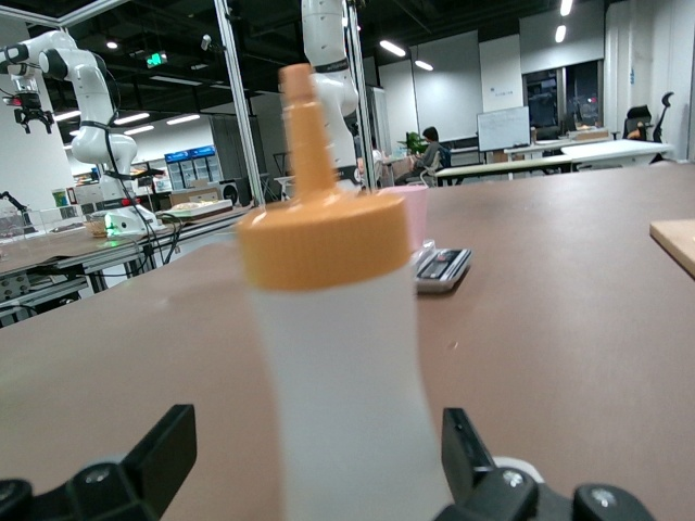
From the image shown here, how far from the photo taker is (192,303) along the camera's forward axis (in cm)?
61.1

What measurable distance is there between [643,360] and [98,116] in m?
1.79

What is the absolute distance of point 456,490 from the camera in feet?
0.41

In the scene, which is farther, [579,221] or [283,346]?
[579,221]

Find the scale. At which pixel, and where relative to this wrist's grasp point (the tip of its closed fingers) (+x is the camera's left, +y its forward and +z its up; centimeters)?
[440, 268], offset (-12.4, 36.5, 5.2)

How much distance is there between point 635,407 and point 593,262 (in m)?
0.33

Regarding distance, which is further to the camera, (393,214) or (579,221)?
(579,221)

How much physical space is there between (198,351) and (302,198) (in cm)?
37.8

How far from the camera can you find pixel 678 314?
36.7 centimetres

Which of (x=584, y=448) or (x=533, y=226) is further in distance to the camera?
(x=533, y=226)

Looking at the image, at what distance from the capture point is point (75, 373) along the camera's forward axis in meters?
0.42

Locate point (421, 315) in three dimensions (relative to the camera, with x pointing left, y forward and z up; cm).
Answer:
(-7.6, 44.5, -5.6)

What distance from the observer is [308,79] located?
0.11m

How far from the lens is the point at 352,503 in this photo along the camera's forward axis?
12.3 centimetres

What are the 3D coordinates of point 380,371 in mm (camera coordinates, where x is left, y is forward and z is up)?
(-8, 110, -29)

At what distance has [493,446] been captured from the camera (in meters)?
0.24

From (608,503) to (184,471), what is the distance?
12.4 cm

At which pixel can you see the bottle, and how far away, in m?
(338, 359), 0.112 m

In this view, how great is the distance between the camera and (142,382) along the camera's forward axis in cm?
38.3
